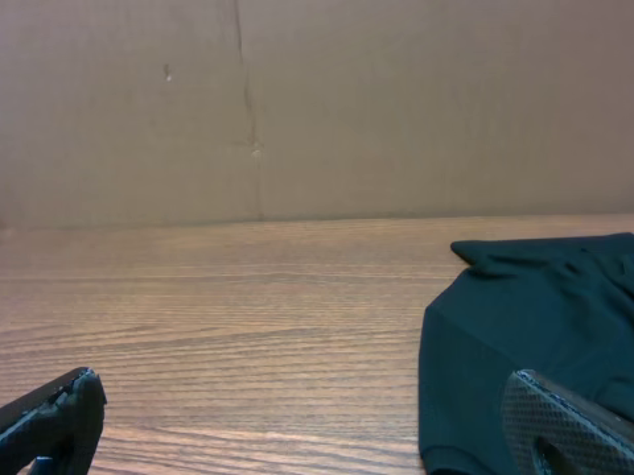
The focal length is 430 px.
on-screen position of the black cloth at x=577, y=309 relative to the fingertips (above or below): Above.
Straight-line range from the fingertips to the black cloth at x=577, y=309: 393 millimeters.
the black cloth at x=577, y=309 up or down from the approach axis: Down.
